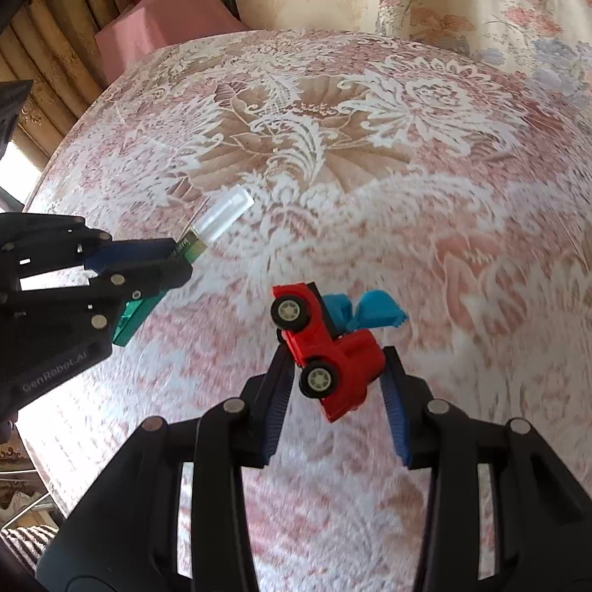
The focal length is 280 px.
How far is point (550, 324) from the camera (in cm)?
14.3
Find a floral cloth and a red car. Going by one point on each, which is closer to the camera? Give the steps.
Floral cloth: pixel (422, 173), depth ≈ 18.4 cm
Red car: pixel (339, 364), depth ≈ 9.2 cm
Comparison: 9.2 < 18.4
Closer: red car
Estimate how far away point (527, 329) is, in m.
0.14
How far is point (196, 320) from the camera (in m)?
0.17
